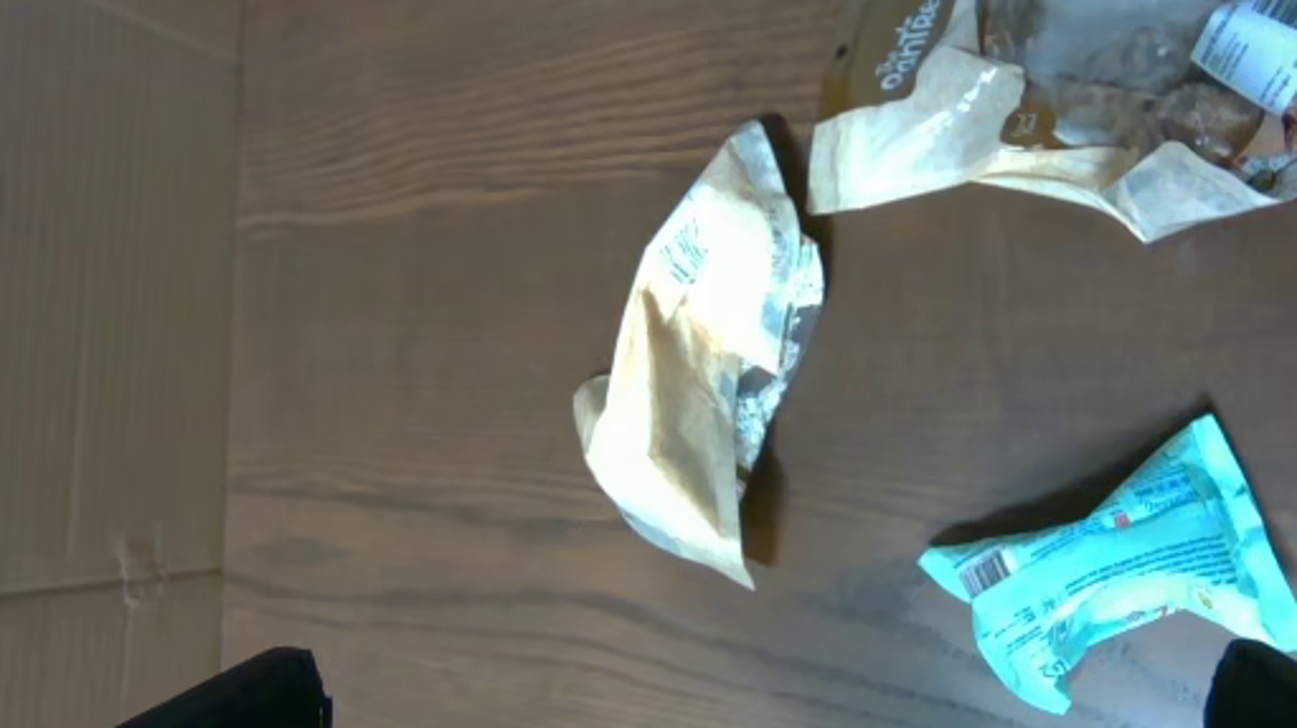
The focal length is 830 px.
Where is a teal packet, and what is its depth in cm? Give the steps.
Location: (1168, 554)
Edge pixels: (989, 660), (1265, 527)
Size in the image = sqrt((1265 - 989)^2 + (660 - 527)^2) = 306 px
Physical size: about 11.2 cm
Distance = focal length * physical size / size in the image = 830 * 11.2 / 306 = 30.4 cm
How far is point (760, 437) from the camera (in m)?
0.404
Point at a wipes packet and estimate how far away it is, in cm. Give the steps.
Location: (671, 417)
Edge pixels: (624, 323), (796, 365)
Size in the image = sqrt((796 - 624)^2 + (365 - 323)^2) = 177 px
Physical size: about 8.7 cm
Distance = focal length * physical size / size in the image = 830 * 8.7 / 177 = 40.8 cm
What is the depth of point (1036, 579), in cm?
31.5
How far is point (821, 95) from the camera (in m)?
0.391
